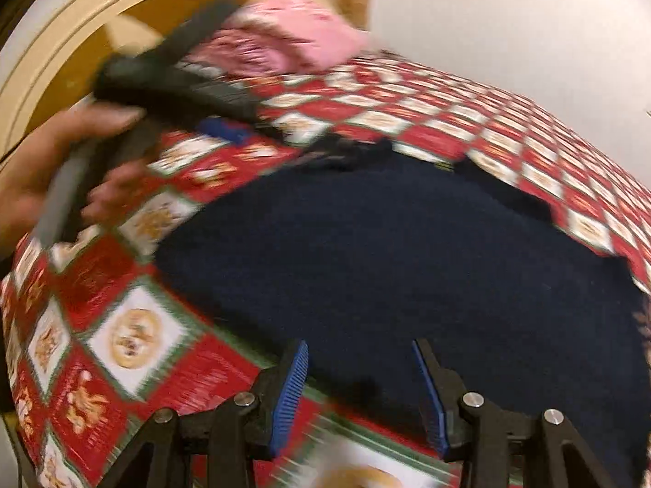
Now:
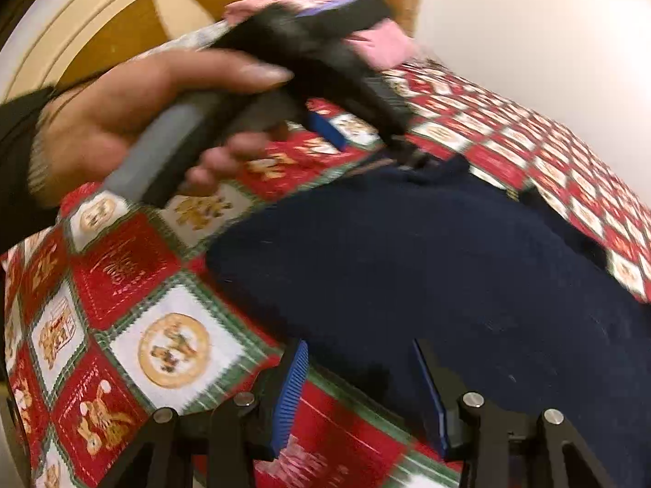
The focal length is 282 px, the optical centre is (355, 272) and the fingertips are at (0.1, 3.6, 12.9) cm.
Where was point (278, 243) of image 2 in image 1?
[220, 241]
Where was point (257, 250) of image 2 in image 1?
[202, 250]
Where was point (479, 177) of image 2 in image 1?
[407, 154]
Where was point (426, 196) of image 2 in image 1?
[345, 181]
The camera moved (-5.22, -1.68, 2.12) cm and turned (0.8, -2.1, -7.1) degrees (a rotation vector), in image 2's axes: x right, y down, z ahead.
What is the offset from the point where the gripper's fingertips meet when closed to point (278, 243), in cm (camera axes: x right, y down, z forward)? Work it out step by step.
Match in image 1: (220, 241)
Lens distortion: too large to triangulate
Depth ≈ 18.9 cm
Right of the camera ≈ -5.3 cm
Down from the camera ≈ -2.0 cm
From the fingertips = (right, down, depth) - fingertips = (-5.3, -2.0, 18.9) - (0.1, 3.6, 12.9) = (-5.4, -5.6, 6.0) cm
If I closed now, would that point be between the fingertips? no
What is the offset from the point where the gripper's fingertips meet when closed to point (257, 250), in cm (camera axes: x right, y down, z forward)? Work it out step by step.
Match in image 1: (202, 250)
Lens distortion: too large to triangulate
Depth ≈ 18.3 cm
Right of the camera ≈ -6.6 cm
Down from the camera ≈ -1.5 cm
From the fingertips = (right, down, depth) - fingertips = (-6.6, -1.5, 18.3) - (0.1, 3.6, 12.9) = (-6.7, -5.1, 5.4) cm
If I closed now, would that point be between the fingertips? no
